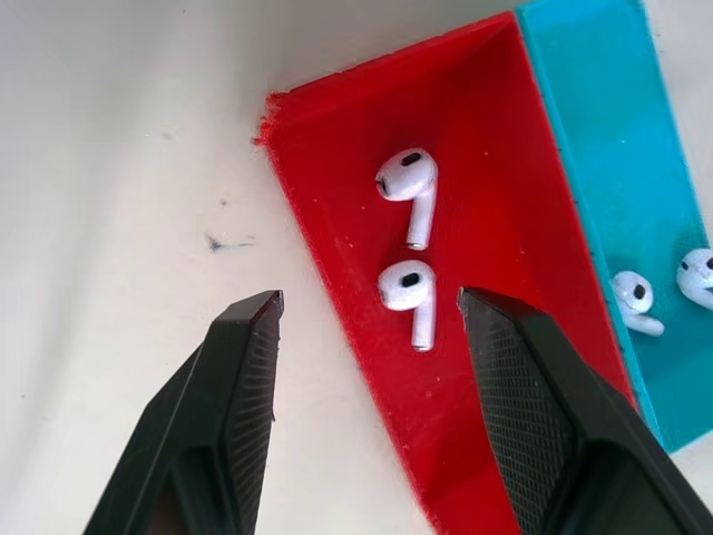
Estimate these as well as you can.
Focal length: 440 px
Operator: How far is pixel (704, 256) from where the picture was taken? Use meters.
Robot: 0.188 m
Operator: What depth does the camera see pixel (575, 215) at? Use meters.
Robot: 0.145 m
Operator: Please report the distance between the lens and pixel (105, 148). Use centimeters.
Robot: 13.7 cm
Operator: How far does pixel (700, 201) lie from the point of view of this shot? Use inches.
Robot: 7.7 in
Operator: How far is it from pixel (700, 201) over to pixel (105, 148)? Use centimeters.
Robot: 24.3 cm
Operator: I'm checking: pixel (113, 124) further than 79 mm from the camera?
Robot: yes
